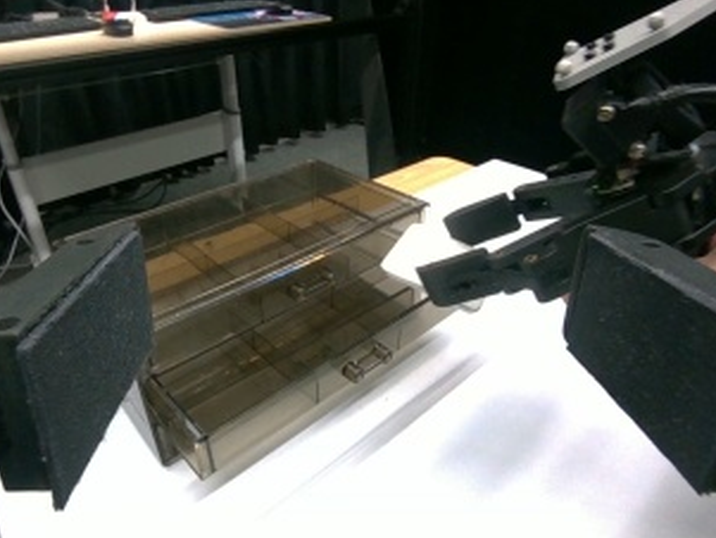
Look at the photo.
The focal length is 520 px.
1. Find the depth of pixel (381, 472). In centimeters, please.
About 31.0 cm
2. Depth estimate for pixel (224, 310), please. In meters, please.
About 0.291 m
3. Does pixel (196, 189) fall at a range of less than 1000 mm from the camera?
Nope
